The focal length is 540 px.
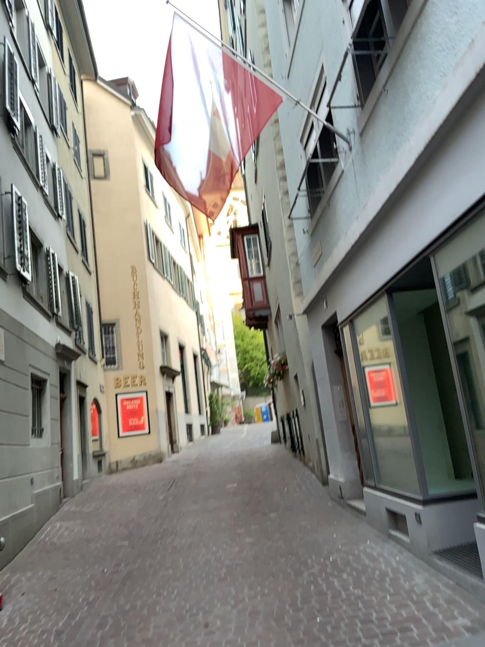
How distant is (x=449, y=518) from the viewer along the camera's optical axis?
14.6 feet

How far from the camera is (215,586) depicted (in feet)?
15.3

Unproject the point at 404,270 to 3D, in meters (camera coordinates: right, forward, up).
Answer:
(1.26, 4.23, 0.40)

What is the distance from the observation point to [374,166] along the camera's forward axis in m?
4.65

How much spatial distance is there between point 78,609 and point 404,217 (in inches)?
166

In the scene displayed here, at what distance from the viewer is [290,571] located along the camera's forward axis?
4723 millimetres

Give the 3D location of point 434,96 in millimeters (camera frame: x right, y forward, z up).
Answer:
(1167, 3311, 1378)

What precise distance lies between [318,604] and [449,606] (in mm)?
929

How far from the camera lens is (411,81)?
3.81 m

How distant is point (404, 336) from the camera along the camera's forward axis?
471 cm

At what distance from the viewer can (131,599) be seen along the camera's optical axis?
466cm

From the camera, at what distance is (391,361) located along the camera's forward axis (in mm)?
4926

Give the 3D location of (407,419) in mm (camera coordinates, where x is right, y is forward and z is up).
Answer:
(1401, 4652, -840)

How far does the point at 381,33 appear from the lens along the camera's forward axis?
420 cm

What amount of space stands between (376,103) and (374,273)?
147 centimetres
